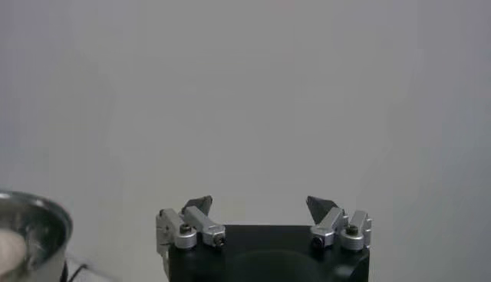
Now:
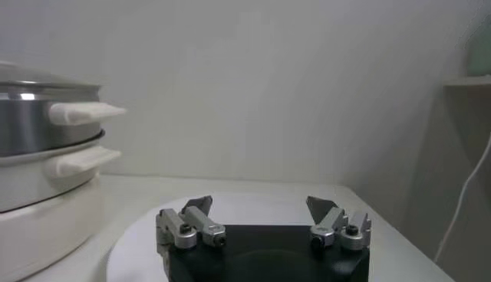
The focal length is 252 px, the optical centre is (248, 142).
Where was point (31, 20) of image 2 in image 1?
[80, 108]
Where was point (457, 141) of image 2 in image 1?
out of view
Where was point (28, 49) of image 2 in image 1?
[72, 135]
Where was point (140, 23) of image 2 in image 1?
[175, 129]
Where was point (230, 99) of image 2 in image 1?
hidden
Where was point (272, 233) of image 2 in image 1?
on the gripper
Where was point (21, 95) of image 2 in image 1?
out of view
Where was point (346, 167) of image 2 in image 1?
out of view
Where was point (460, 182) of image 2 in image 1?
out of view
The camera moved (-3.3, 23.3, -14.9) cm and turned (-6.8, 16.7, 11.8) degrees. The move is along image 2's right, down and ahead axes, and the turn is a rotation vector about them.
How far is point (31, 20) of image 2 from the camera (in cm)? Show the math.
Same point in image 1: (80, 108)
Lens distortion: small
With the camera's turn undone = (80, 108) rotated by (6.8, -16.7, -11.8) degrees = (-70, 118)
Shift in x = -70 − 31 = -101 px
Pixels from centre = -70 − 248 = -318 px
Depth = (focal length × move right − pixels from centre × move ahead) / shift = (252 × (-3.3) − (-318) × (-14.9)) / (-101) = (-831.6 − 4738.2) / (-101) = -5569.8 / (-101) = 55.1 cm
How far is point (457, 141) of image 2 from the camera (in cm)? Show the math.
Same point in image 1: out of view, so can't triangulate
Depth ≈ 65.3 cm
